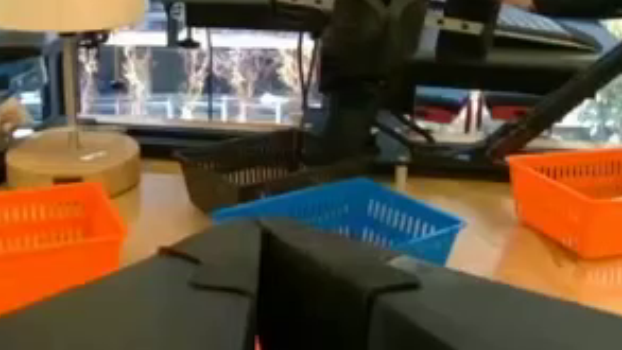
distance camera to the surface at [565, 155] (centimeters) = 71.4
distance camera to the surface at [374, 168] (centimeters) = 77.7
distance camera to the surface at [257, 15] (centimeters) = 122.2
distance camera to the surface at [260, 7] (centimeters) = 121.6
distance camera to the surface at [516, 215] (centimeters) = 69.6
